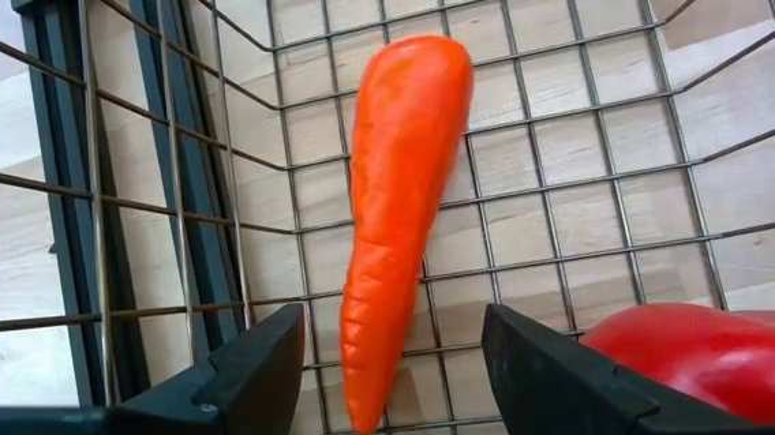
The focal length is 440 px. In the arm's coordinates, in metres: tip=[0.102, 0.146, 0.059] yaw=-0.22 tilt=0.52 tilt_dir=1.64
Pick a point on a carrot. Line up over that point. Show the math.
Carrot: at (400, 205)
Spot straight below the gripper: (391, 324)
Offset right in the picture ≈ 0.004 m
Offset up in the picture ≈ 0.038 m
Picture right, in the arm's axes = (cos(yaw), sin(yaw)) = (cos(-0.22), sin(-0.22)) = (0.976, -0.218)
Picture up, in the arm's axes = (-sin(yaw), cos(yaw)) = (0.218, 0.976)
Move = offset right · picture right + offset up · picture up = 0.004 · (0.976, -0.218) + 0.038 · (0.218, 0.976) = (0.012, 0.036) m
Target = tip + move = (0.102, 0.146) + (0.012, 0.036) = (0.114, 0.182) m
Distance to move = √(0.012² + 0.036²) = 0.038 m
Lined up before the move (within 0.02 m)? 0.038 ≥ 0.02, so no
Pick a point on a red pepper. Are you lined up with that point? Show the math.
Red pepper: at (686, 362)
Spot straight below the gripper: (391, 324)
Offset right in the picture ≈ 0.066 m
Offset up in the picture ≈ -0.008 m
Picture right, in the arm's axes = (cos(yaw), sin(yaw)) = (cos(-0.22), sin(-0.22)) = (0.976, -0.218)
Picture up, in the arm's axes = (-sin(yaw), cos(yaw)) = (0.218, 0.976)
Move = offset right · picture right + offset up · picture up = 0.066 · (0.976, -0.218) + (-0.008) · (0.218, 0.976) = (0.063, -0.022) m
Target = tip + move = (0.102, 0.146) + (0.063, -0.022) = (0.165, 0.124) m
Distance to move = √(0.063² + (-0.022)²) = 0.067 m
Lined up (within 0.02 m)? 0.067 ≥ 0.02, so no
